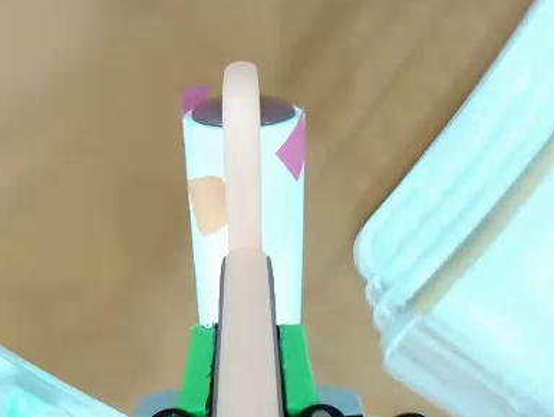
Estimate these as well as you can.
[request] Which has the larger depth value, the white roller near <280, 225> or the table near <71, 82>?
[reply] the table
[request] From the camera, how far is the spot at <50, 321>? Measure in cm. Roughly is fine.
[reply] about 43 centimetres
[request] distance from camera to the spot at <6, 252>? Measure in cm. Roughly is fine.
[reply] about 40 centimetres
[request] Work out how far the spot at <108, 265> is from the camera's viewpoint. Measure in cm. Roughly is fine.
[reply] about 41 centimetres
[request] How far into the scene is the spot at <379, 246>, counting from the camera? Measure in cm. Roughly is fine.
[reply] about 42 centimetres
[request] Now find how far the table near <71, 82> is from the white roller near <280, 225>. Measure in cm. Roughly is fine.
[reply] about 25 centimetres
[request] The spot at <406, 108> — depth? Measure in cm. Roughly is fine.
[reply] about 38 centimetres
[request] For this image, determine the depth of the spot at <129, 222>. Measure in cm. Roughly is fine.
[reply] about 40 centimetres
